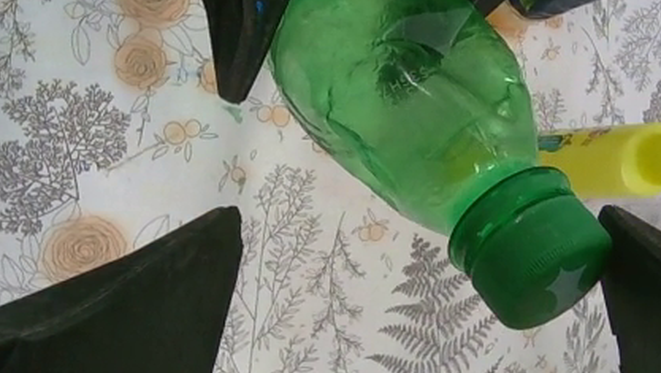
Query: If you reflected this image in a mirror held along its bottom edge, would the reflection show the green cap seen at (528, 245) to the right or left of the green bottle seen at (392, 70)?
Result: right
Query: If you sort the green bottle seen at (392, 70) and the green cap seen at (528, 245) by negative x ascending, which is at index 0, the green bottle seen at (392, 70) or the green cap seen at (528, 245)?
Result: the green cap
Query: After a quarter turn clockwise of the image, which of the green cap seen at (528, 245) or the green bottle seen at (392, 70) lies closer to the right edge?
Result: the green bottle
